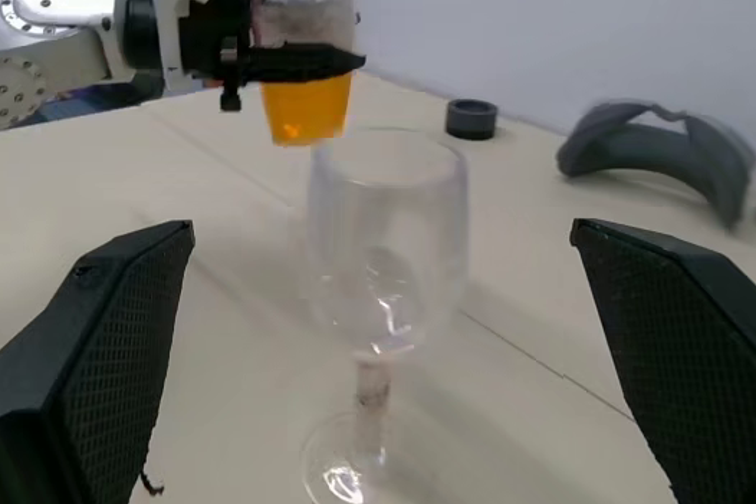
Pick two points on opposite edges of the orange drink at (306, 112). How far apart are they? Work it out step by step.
Actual size: about 5.3 cm
Edge pixels: (267, 117), (347, 107)
Size in pixels = sqrt((347 - 267)^2 + (117 - 107)^2) = 81 px
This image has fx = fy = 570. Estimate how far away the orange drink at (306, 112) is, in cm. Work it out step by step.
Depth = focal length * actual size / size in pixels = 570 * 5.3 / 81 = 37.3 cm
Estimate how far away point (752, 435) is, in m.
0.062
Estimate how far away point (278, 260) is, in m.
0.437
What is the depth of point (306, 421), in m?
0.304
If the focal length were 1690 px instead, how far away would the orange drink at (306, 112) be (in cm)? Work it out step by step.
Depth = focal length * actual size / size in pixels = 1690 * 5.3 / 81 = 110.6 cm
